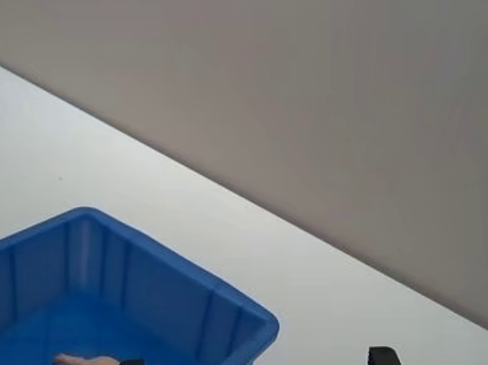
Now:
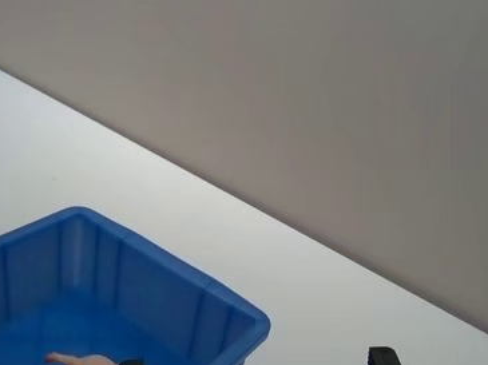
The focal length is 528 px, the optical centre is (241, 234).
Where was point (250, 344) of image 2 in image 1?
[259, 345]
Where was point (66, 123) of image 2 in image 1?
[71, 123]
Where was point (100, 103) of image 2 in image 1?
[106, 102]
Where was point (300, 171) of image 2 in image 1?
[306, 171]
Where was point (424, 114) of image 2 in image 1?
[433, 113]
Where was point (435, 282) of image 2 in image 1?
[443, 283]
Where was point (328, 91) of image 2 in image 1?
[335, 90]
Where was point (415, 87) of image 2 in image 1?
[423, 86]
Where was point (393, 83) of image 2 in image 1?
[401, 82]
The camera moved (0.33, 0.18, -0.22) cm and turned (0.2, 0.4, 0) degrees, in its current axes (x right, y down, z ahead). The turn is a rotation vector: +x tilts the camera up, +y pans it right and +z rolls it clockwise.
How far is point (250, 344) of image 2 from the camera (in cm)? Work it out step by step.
Match in image 1: (259, 345)
Lens distortion: small
Without the rotation = (259, 345) rotated by (-0.2, -0.4, 0) degrees = (255, 347)
Shift in x = 255 - 250 = 5 px, too small to triangulate
Depth by eye ~ 32.0 cm
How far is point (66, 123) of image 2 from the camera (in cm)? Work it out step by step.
Match in image 1: (71, 123)
Lens distortion: small
Without the rotation = (71, 123) rotated by (-0.2, -0.4, 0) degrees = (67, 125)
Shift in y = 125 - 123 = 2 px, too small to triangulate
Depth by eye ~ 68.2 cm
